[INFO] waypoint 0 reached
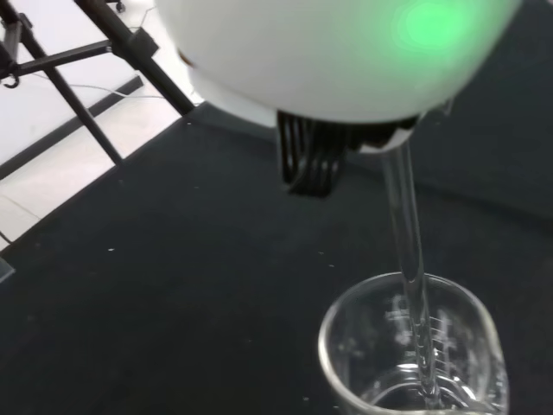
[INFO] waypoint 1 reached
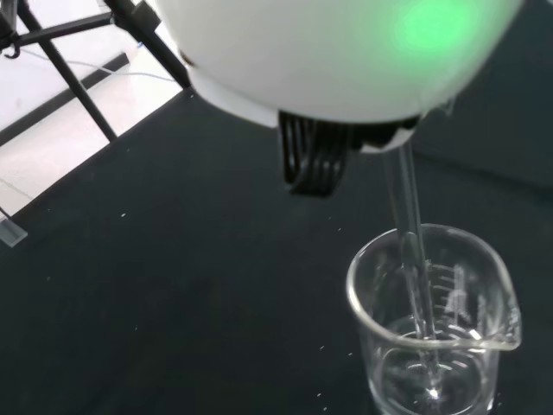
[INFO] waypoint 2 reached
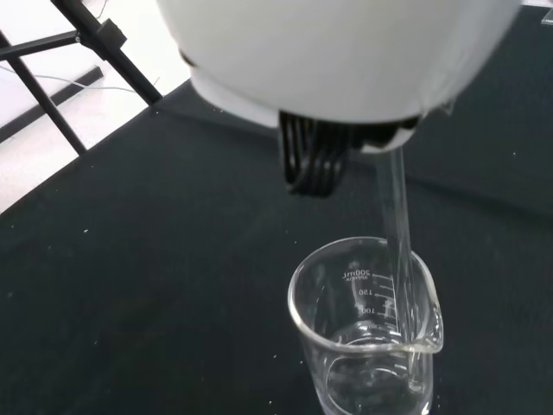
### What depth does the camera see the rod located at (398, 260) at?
I'd say 25.8 centimetres.

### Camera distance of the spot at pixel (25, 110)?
216.0 centimetres.

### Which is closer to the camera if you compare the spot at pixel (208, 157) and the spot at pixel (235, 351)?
The spot at pixel (235, 351), by the look of it.

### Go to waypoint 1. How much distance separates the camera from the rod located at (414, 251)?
Roughly 25.4 centimetres.

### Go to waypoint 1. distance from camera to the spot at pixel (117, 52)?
The depth is 230.8 centimetres.

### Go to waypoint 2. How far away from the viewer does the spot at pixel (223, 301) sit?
Approximately 37.8 centimetres.

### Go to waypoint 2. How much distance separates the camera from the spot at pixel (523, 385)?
Looks like 29.1 centimetres.

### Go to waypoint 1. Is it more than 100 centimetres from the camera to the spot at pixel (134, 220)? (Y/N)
N

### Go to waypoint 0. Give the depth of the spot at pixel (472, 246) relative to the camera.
Around 35.2 centimetres.

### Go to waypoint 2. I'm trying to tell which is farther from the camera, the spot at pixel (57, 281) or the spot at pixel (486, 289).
The spot at pixel (57, 281), by depth.

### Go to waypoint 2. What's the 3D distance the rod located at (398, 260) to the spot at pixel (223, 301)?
It's about 16.0 centimetres.

